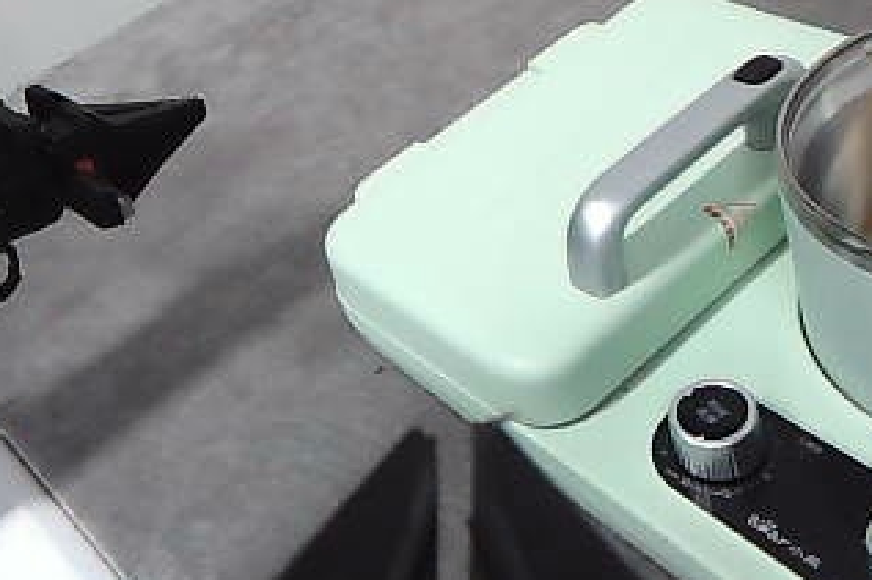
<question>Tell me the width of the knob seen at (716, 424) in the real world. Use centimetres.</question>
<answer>3.2</answer>
